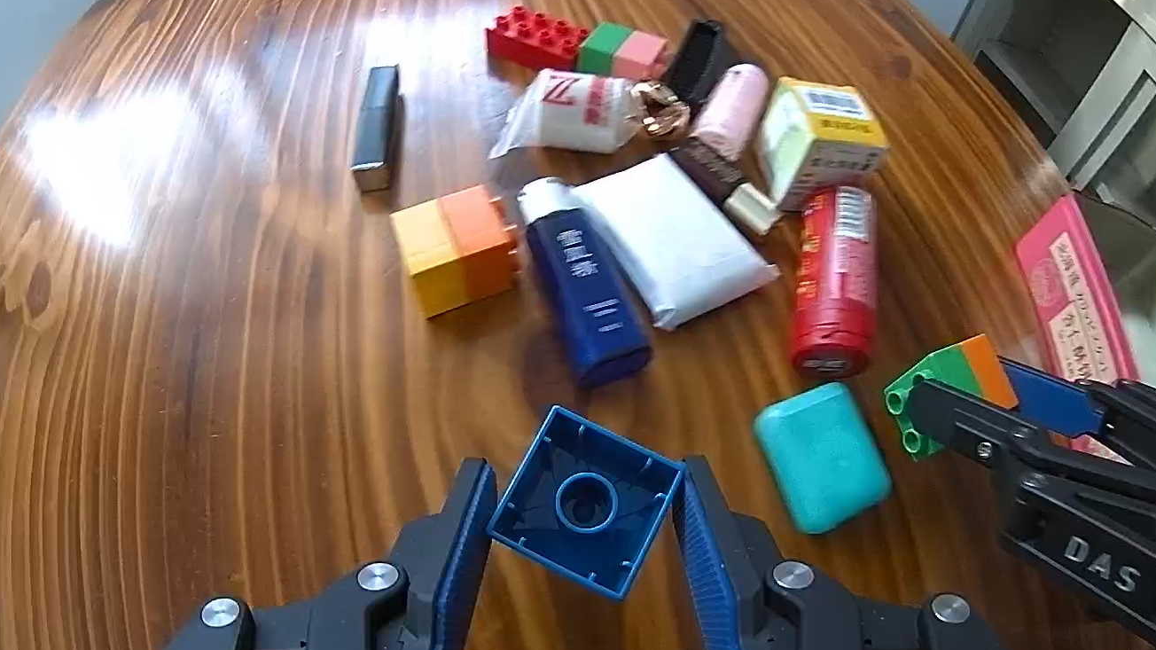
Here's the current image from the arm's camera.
For the teal case @ (821, 457) to reach the hollow blue brick @ (584, 505), which depth direction relative to the camera is needed: farther or closer? closer
To reach the hollow blue brick @ (584, 505), which way would the teal case @ (821, 457) need to slide across the image, right or left? left
is a 60 millimeters opening between the fingers wide enough for the hollow blue brick @ (584, 505)? Yes
